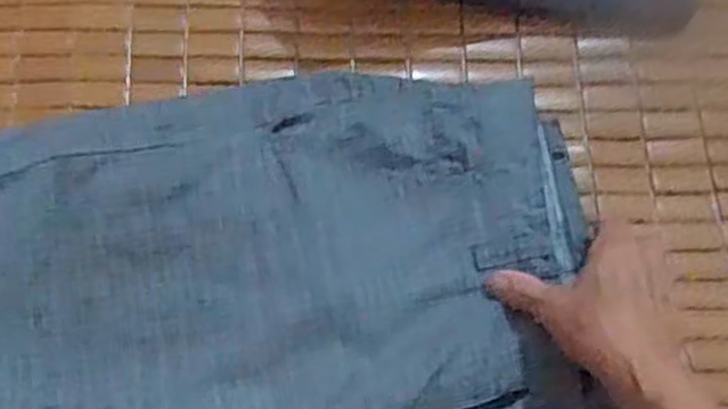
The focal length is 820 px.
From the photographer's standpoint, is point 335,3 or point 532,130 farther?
point 335,3

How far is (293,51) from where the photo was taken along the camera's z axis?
0.625m

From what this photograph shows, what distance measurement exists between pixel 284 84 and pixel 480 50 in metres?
0.157

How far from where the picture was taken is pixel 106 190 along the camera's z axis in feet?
1.715

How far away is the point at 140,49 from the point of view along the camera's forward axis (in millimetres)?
607

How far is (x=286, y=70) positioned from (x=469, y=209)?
0.578ft

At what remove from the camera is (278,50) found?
625 mm

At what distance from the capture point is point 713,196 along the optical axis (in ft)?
1.996

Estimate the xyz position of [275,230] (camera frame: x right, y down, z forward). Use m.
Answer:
(-0.058, 0.017, 0.522)

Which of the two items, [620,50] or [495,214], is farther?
[620,50]

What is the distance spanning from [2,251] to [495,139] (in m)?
0.330

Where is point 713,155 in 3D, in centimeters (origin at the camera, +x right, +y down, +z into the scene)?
(24.2, -3.1, 62.2)

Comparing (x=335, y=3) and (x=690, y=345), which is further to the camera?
(x=335, y=3)

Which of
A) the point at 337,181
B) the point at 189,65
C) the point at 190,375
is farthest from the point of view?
the point at 189,65

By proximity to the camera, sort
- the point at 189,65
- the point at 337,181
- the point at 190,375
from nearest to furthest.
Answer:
the point at 190,375
the point at 337,181
the point at 189,65

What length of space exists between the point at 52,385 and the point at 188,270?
110 millimetres

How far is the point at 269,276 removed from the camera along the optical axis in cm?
51.2

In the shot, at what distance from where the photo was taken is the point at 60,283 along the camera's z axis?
50.0 centimetres

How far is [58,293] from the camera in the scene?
0.496 m

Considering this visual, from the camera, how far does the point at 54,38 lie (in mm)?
599

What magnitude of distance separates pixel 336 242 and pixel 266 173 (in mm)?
65

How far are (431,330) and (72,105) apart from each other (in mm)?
298

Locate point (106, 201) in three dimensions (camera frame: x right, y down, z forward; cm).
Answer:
(-16.8, -0.3, 52.1)
